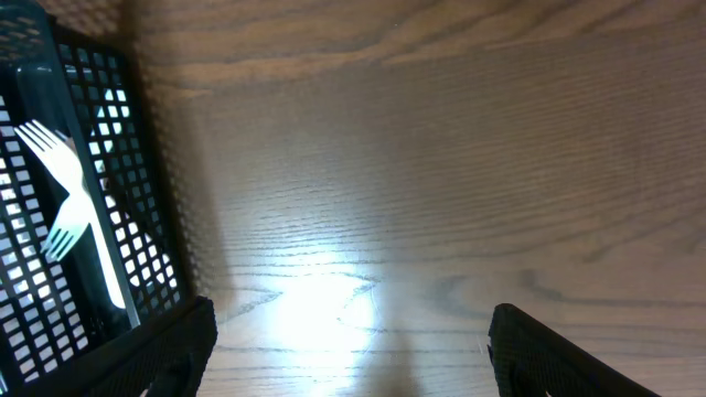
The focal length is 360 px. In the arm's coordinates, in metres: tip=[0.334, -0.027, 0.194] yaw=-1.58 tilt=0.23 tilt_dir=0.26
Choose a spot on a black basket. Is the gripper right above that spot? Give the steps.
Black basket: at (67, 84)
Where the gripper would land: (366, 188)
Error right in the image ≈ -0.180 m
Error up in the image ≈ 0.075 m
Image right, in the arm's axes = (cos(yaw), sin(yaw)) = (cos(-1.58), sin(-1.58)) = (-0.009, -1.000)
Image up, in the arm's axes = (-sin(yaw), cos(yaw)) = (1.000, -0.009)
Move = error right * image right + error up * image up = -0.180 * (-0.009, -1.000) + 0.075 * (1.000, -0.009) = (0.077, 0.179) m
Target = tip + move = (0.334, -0.027) + (0.077, 0.179) = (0.411, 0.152) m
Distance to move = sqrt(0.077^2 + 0.179^2) = 0.195 m
Lined up (within 0.02 m)? 0.195 >= 0.02, so no
